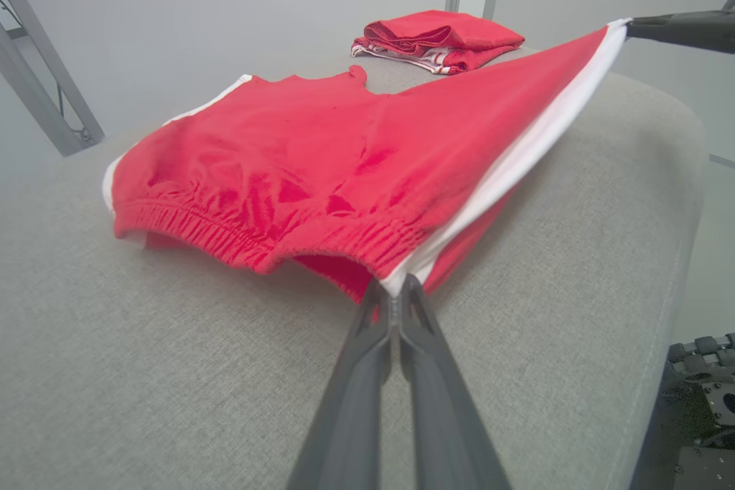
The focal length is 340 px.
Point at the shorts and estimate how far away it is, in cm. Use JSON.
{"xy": [442, 37], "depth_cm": 39.6}
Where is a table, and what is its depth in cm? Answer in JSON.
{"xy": [101, 354], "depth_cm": 15.8}
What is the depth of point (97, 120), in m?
0.528
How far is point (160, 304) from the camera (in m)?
0.177
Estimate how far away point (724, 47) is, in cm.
23.5
